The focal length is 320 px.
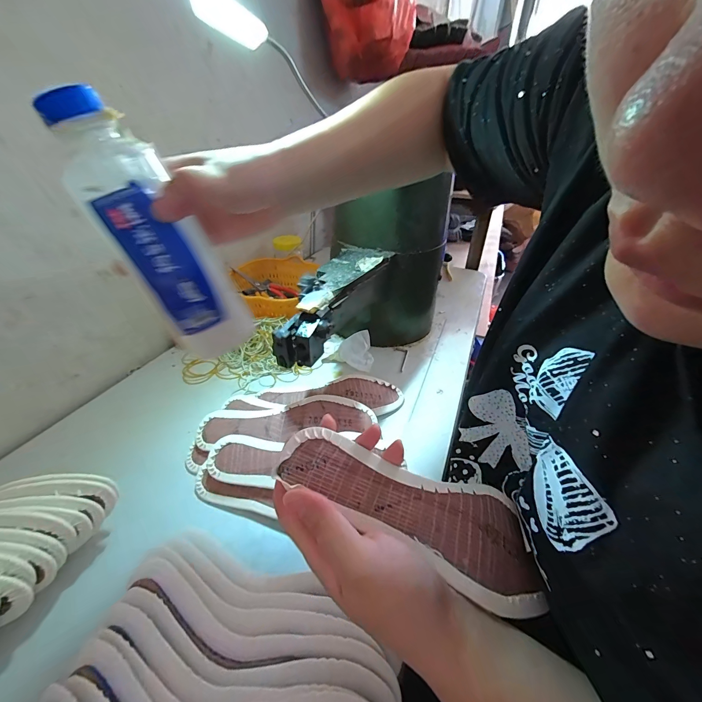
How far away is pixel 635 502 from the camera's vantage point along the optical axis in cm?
14.8

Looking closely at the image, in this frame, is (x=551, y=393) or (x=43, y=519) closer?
(x=551, y=393)

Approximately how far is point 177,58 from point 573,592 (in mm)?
739

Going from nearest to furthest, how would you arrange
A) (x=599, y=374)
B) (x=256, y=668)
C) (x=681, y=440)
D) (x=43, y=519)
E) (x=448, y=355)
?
1. (x=681, y=440)
2. (x=599, y=374)
3. (x=256, y=668)
4. (x=43, y=519)
5. (x=448, y=355)

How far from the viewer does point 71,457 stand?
1.298 feet

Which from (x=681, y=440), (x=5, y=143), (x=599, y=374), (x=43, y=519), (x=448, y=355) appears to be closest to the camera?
(x=681, y=440)

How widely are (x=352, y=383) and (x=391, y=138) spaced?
1.045ft

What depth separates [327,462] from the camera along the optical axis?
0.22 m

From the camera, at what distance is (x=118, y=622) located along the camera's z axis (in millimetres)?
241

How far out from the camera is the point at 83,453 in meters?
0.40

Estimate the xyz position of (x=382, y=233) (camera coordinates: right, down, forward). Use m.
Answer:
(0.050, -0.189, 0.512)

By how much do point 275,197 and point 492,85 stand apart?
0.20 meters

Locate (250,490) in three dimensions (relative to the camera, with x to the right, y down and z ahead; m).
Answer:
(-0.112, 0.156, 0.355)

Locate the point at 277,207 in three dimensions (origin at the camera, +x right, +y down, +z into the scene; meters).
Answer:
(-0.063, -0.122, 0.269)

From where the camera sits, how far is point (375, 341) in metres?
0.61

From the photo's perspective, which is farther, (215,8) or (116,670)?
(215,8)

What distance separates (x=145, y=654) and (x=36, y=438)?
35.2cm

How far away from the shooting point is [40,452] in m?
0.40

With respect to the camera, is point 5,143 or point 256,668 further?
point 5,143

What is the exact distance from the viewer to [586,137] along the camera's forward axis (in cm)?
19.2

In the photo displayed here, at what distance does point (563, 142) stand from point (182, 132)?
0.61 metres

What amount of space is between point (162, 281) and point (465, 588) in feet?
0.90

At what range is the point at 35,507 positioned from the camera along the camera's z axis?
28.1 cm
